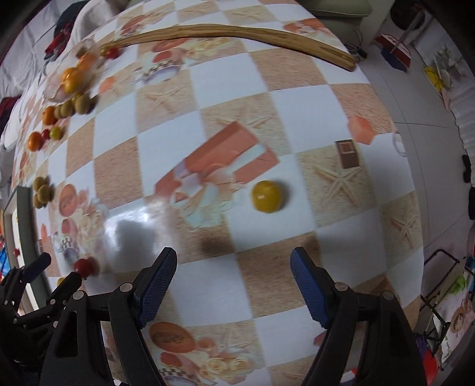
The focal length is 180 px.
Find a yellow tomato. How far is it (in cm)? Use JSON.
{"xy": [266, 197], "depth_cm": 12.3}
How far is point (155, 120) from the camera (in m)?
0.154
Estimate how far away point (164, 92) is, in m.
0.155
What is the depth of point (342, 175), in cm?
13.3
